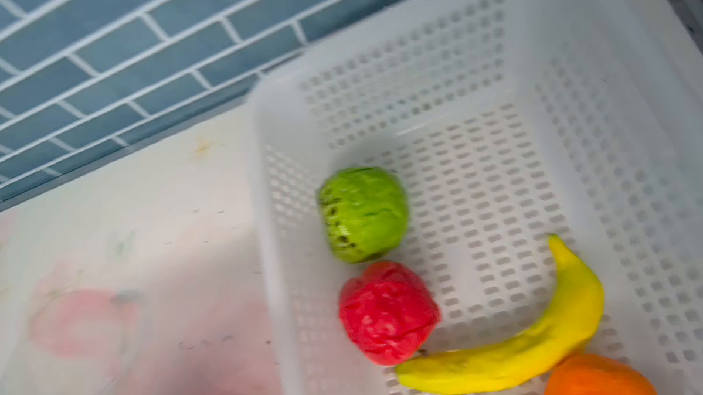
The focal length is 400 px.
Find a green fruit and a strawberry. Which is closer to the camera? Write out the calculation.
Green fruit: pixel (363, 213), depth ≈ 31.0 cm
Strawberry: pixel (387, 311), depth ≈ 28.1 cm
Comparison: 28.1 < 31.0
Closer: strawberry
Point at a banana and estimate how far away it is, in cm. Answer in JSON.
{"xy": [518, 352], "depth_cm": 27.7}
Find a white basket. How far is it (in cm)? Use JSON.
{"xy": [274, 235], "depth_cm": 29.5}
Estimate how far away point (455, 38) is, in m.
0.32
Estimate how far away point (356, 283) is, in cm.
30.1
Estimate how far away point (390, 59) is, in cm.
32.3
